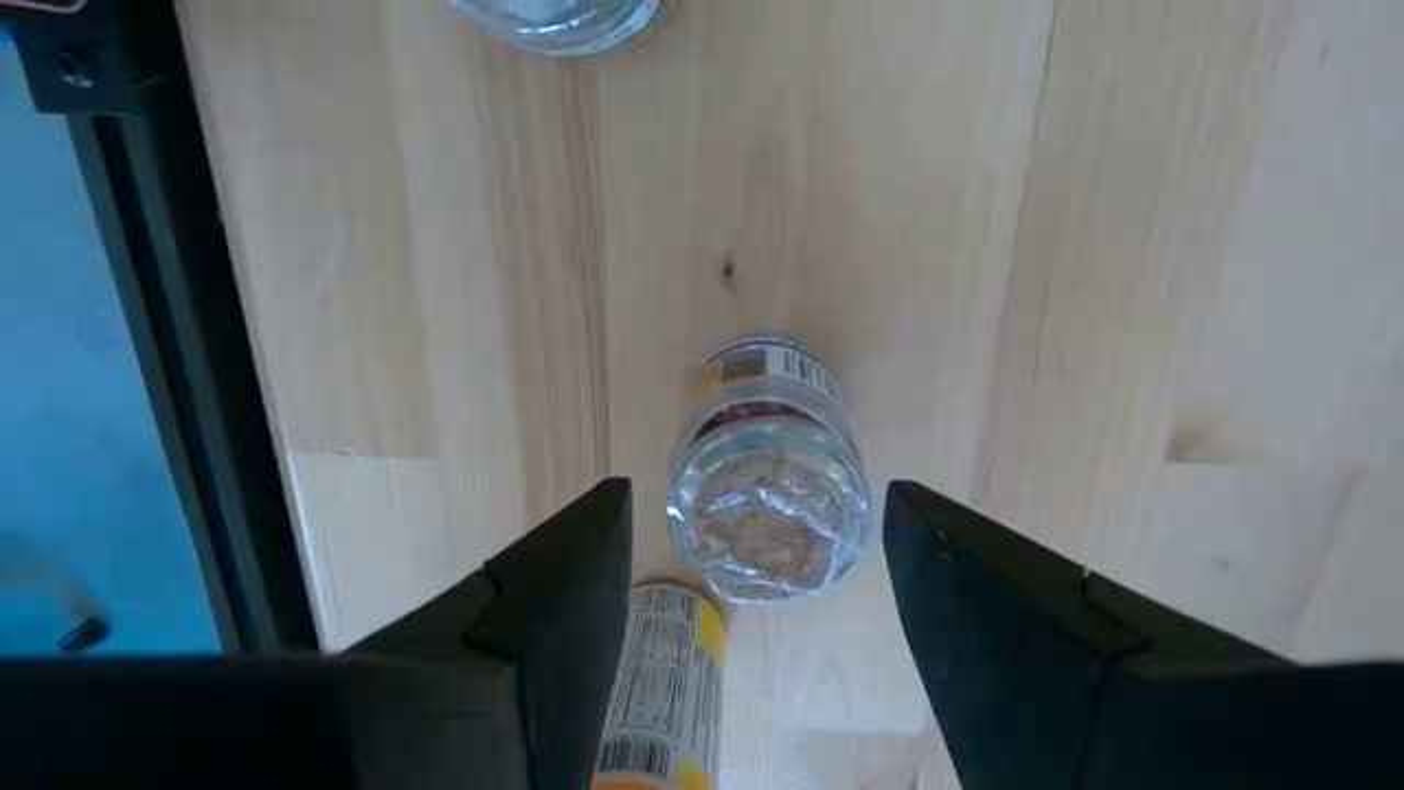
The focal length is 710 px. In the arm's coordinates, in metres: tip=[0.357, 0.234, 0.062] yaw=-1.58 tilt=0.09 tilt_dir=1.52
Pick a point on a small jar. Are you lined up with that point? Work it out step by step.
Small jar: at (768, 486)
Spot straight below the gripper: (767, 459)
Gap right in the picture ≈ 0.000 m
Gap up in the picture ≈ -0.004 m
Picture right, in the arm's axes = (cos(yaw), sin(yaw)) = (cos(-1.58), sin(-1.58)) = (-0.009, -1.000)
Picture up, in the arm's axes = (-sin(yaw), cos(yaw)) = (1.000, -0.009)
Move = gap right × picture right + gap up × picture up = 0.000 × (-0.009, -1.000) + (-0.004) × (1.000, -0.009) = (-0.004, 0.000) m
Goal = tip + move = (0.357, 0.234) + (-0.004, 0.000) = (0.353, 0.234) m
Distance to move = √((-0.004)² + 0.000²) = 0.004 m
Lined up (within 0.02 m)? 0.004 < 0.02, so yes
